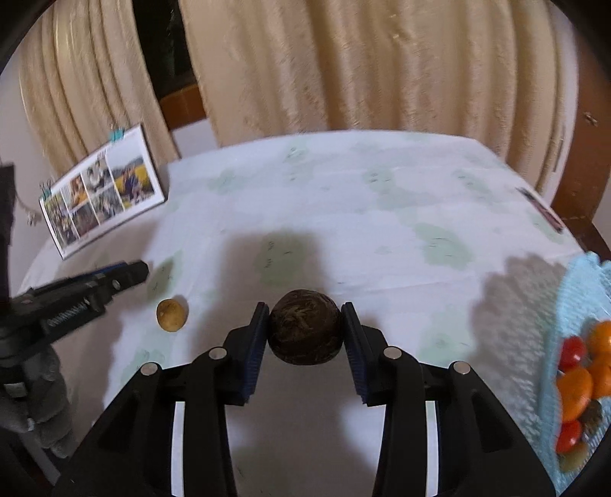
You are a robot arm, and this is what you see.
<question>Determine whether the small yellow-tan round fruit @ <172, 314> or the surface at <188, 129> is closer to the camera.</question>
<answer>the small yellow-tan round fruit @ <172, 314></answer>
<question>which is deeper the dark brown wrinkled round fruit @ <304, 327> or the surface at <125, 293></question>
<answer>the surface at <125, 293></answer>
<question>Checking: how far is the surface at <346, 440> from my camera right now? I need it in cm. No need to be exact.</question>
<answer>~10 cm</answer>
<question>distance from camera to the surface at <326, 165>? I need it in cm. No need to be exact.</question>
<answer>~31 cm</answer>
